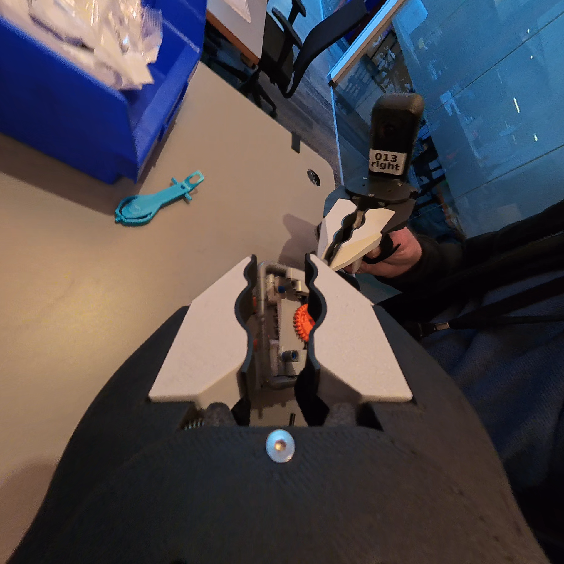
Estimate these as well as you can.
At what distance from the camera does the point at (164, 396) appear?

2.5in

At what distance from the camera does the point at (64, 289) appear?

6.9in

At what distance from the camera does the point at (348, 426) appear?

2.2in

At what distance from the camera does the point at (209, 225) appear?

10.7in

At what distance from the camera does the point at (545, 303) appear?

9.6in

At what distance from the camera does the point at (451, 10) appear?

87.9in

